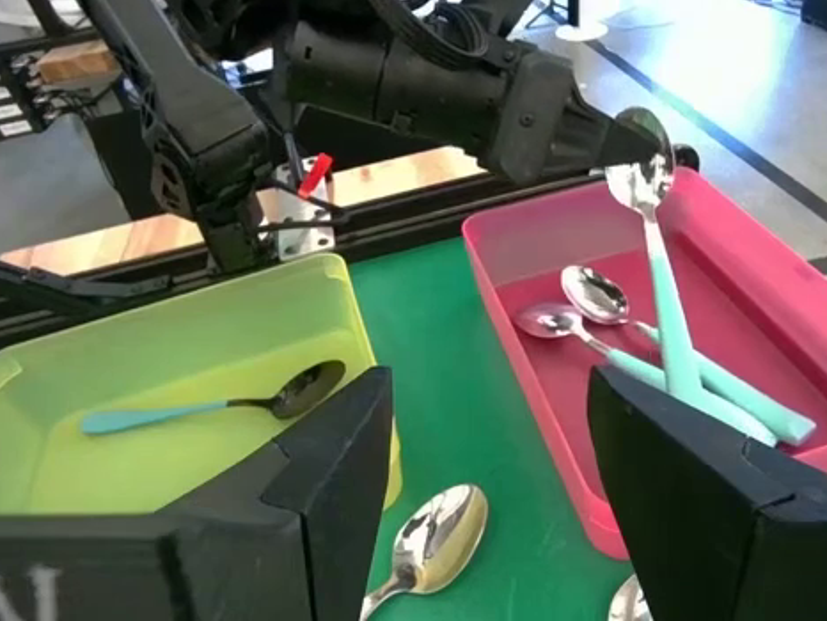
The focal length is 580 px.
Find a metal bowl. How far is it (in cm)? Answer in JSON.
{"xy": [439, 526], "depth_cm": 29.7}
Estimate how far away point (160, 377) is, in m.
0.426
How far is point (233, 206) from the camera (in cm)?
47.3
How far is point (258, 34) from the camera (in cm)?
30.8
